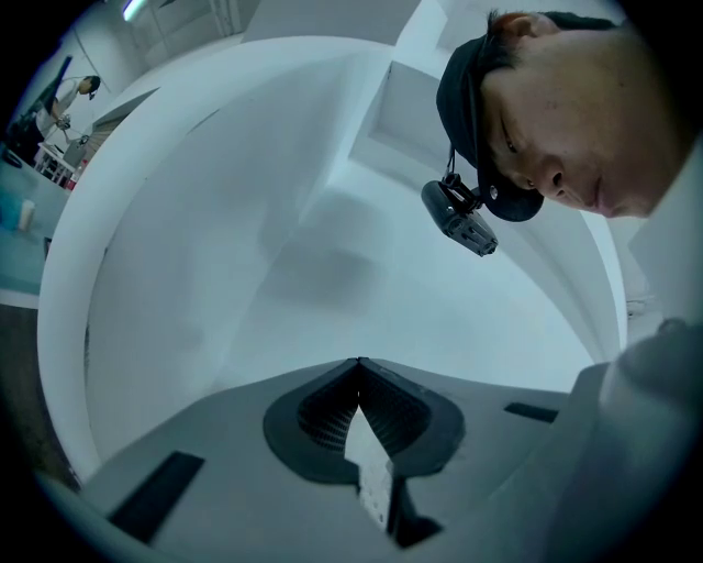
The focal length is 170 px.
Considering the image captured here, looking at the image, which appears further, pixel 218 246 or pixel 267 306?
pixel 267 306

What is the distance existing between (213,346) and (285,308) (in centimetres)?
11.1

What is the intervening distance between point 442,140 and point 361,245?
29.0 centimetres

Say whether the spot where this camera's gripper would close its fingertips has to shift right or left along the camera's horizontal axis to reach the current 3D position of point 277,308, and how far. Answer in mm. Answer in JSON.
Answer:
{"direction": "left", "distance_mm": 117}

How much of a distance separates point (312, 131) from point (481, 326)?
1.339 ft

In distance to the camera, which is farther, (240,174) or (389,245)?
(389,245)

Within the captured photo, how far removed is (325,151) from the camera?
0.733ft

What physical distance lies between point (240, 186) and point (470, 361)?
15.88 inches

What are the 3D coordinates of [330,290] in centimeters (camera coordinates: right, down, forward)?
(-3.4, 1.5, 23.6)

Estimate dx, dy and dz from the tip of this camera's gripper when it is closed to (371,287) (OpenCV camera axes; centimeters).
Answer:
(1.8, -4.2, 13.4)

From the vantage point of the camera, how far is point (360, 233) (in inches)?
10.15

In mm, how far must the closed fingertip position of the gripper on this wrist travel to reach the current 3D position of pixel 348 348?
123

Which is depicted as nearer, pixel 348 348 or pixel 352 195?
pixel 348 348

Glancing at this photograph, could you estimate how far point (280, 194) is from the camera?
0.184m

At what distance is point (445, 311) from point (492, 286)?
13.2 centimetres

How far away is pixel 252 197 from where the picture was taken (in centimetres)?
14.3

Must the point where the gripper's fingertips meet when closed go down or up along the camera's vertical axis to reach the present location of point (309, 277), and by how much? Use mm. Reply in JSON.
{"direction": "up", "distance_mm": 57}

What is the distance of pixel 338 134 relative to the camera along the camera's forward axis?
0.230 meters

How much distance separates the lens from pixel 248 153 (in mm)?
110

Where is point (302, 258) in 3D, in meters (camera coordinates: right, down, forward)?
(-0.076, -0.032, 0.240)

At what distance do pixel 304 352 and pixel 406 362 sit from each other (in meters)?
0.151

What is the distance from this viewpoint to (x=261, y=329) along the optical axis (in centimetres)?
21.4

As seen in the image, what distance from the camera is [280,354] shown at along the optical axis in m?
0.212

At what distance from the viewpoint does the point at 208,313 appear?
0.483 feet

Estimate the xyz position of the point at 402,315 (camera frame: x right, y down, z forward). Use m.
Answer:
(0.073, 0.053, 0.242)
